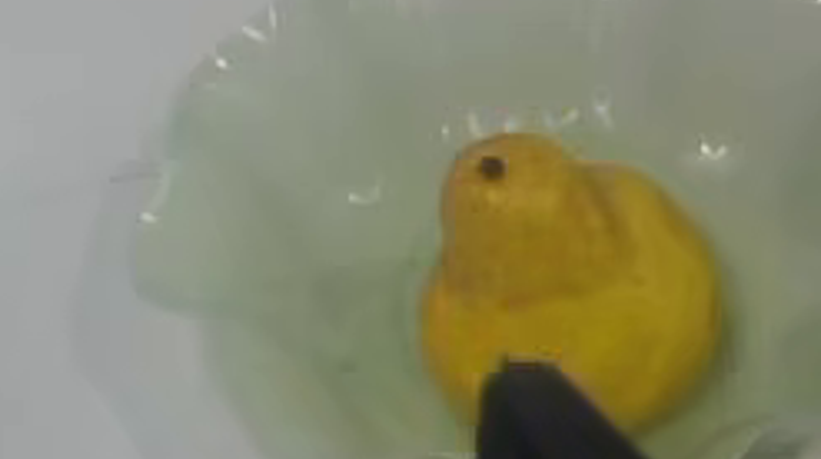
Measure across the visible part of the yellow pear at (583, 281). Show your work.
Actual span ≈ 7.1 cm
Opposite edges: (429, 272), (724, 291)
Span in the image = √((724 - 429)² + (291 - 272)²) = 296 px
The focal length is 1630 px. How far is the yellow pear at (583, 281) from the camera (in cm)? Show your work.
Depth = focal length × actual span / span in the image = 1630 × 7.1 / 296 = 39.1 cm
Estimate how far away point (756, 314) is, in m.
0.437
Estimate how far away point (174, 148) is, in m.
0.462
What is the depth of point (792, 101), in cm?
46.1
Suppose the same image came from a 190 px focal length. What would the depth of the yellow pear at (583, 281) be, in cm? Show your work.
Depth = focal length × actual span / span in the image = 190 × 7.1 / 296 = 4.6 cm
